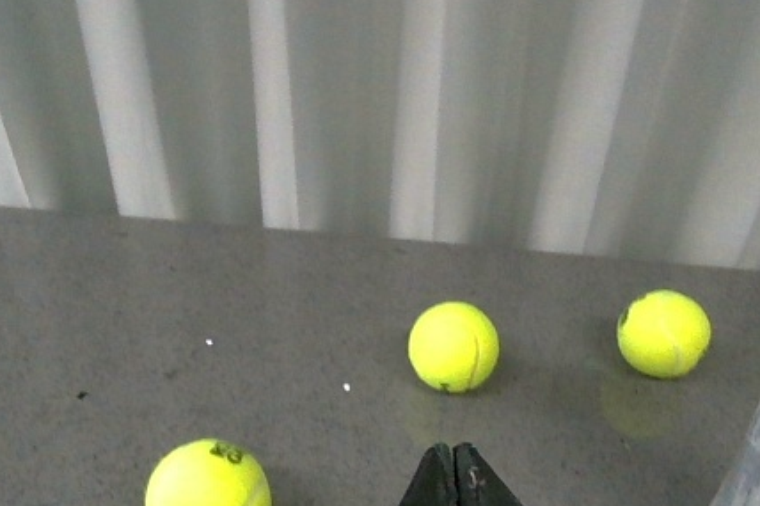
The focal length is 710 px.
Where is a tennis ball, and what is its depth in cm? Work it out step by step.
Position in the image: (208, 492)
Opposite edges: (146, 500), (270, 500)
Span in pixels = 270 - 146 = 124 px
Actual span ~ 6.6 cm
Distance from the camera = focal length * actual span / span in pixels = 710 * 6.6 / 124 = 37.8 cm
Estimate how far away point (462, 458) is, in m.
0.09
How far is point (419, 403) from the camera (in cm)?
52.6
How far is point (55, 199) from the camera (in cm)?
78.0
